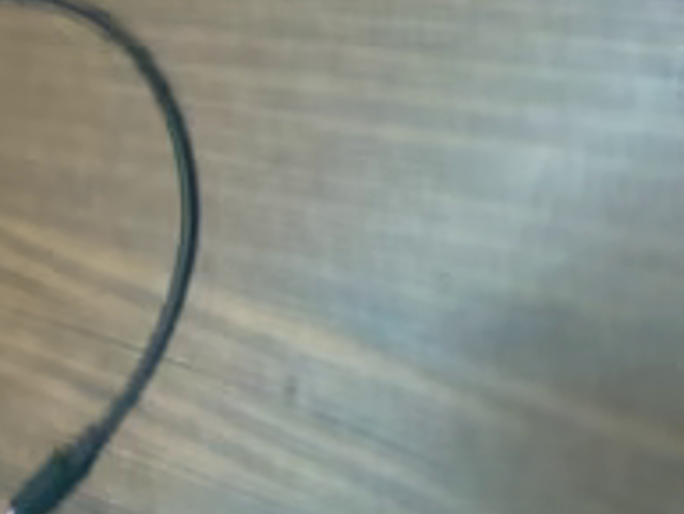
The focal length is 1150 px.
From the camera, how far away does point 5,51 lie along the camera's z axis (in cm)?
33.5

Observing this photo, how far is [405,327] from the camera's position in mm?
307

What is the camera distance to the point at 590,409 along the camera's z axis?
295mm

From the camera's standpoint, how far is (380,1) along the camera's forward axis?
12.08 inches

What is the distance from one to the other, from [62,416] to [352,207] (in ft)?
0.35

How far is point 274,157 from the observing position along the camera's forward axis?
31.5 centimetres

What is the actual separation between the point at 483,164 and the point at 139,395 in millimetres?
116

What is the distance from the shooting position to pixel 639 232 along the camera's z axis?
292mm

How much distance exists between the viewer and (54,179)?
33.2 centimetres

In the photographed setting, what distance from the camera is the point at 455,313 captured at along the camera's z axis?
11.95 inches

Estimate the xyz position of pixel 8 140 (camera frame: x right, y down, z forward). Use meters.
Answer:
(-0.099, -0.035, 0.335)

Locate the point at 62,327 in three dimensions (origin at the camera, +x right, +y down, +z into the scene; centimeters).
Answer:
(-8.3, 2.1, 33.2)

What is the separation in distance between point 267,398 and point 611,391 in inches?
3.56

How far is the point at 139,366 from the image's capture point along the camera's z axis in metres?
0.33

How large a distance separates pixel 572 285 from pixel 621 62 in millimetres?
55

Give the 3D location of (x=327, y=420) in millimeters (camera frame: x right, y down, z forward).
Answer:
(-4, 45, 313)
